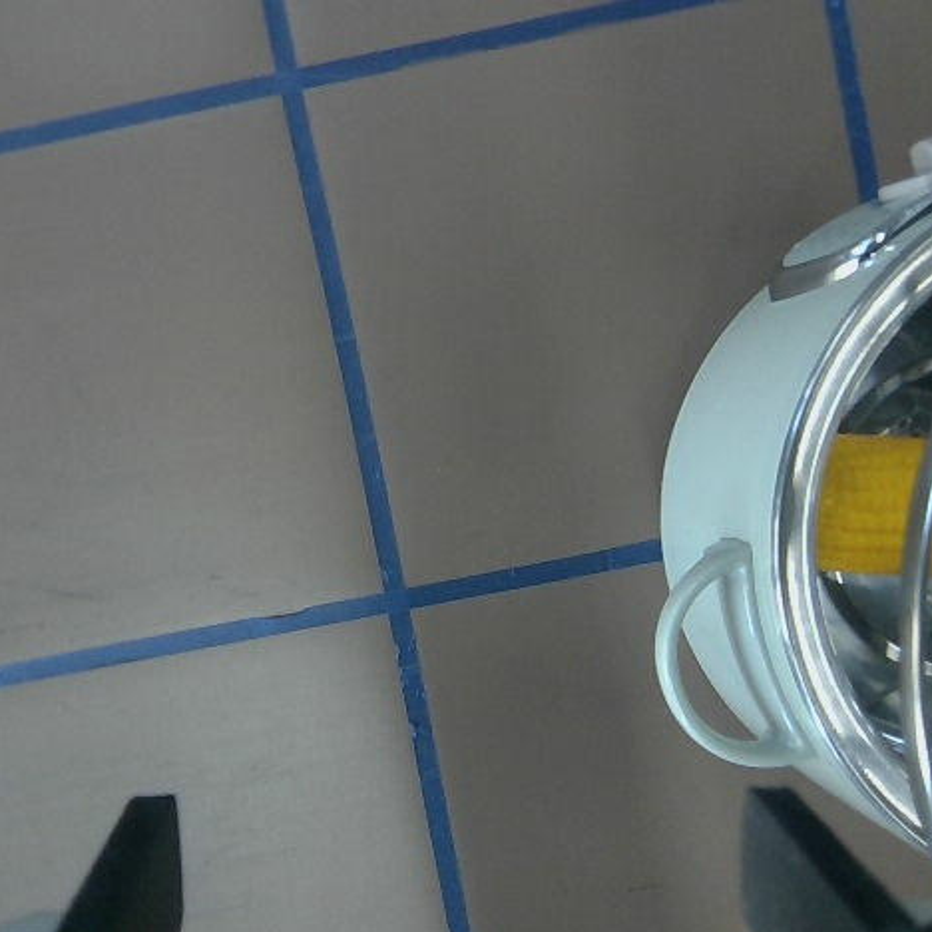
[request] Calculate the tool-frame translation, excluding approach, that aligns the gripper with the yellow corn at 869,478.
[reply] 15.8 cm right / 4.1 cm up
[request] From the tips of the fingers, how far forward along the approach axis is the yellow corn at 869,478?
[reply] 16.6 cm
